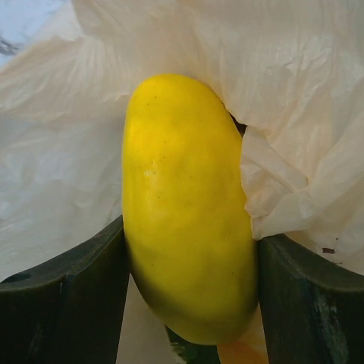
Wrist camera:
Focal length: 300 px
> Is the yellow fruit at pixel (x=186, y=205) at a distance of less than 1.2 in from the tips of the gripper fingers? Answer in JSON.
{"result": false}
